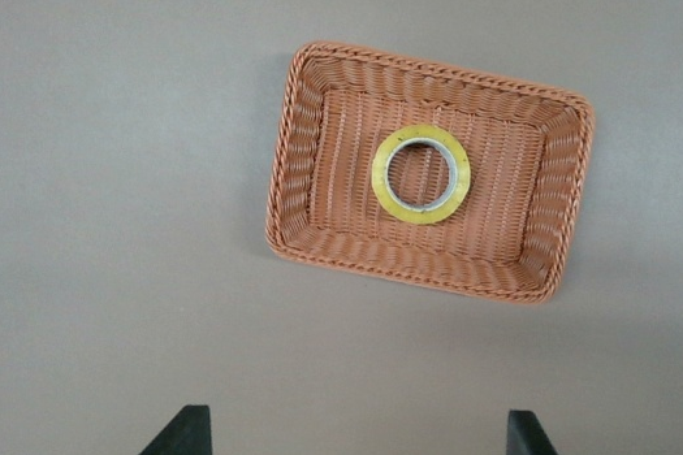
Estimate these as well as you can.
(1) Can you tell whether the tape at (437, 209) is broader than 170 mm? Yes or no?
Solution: No.
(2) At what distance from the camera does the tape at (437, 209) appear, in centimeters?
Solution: 58.2
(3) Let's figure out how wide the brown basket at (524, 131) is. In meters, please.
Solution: 0.344
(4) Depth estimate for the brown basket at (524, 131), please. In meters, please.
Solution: 0.616
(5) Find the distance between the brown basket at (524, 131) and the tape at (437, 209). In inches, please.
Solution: 6.0
